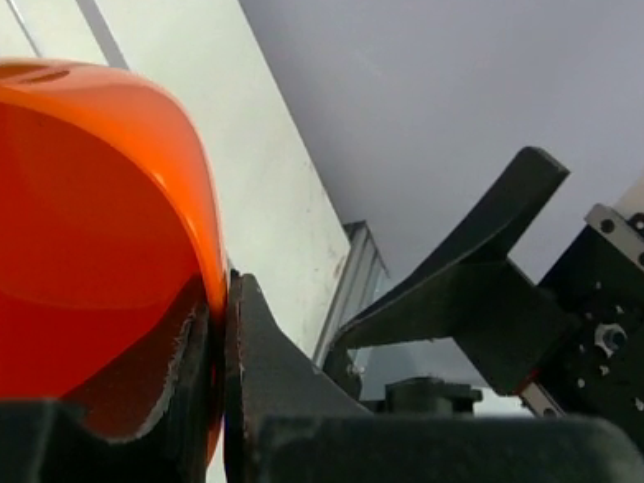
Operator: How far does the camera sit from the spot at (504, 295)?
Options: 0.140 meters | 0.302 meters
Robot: 0.302 meters
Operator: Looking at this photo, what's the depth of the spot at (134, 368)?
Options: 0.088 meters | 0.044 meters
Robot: 0.088 meters
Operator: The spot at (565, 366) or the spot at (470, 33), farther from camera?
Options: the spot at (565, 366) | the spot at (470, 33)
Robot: the spot at (470, 33)
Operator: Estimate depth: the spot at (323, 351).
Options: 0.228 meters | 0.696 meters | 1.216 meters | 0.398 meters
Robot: 0.696 meters
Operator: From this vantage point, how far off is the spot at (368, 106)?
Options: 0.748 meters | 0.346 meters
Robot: 0.748 meters
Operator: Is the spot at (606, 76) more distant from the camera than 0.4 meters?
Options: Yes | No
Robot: Yes
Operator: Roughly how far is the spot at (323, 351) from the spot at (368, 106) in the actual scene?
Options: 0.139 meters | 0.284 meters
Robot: 0.284 meters
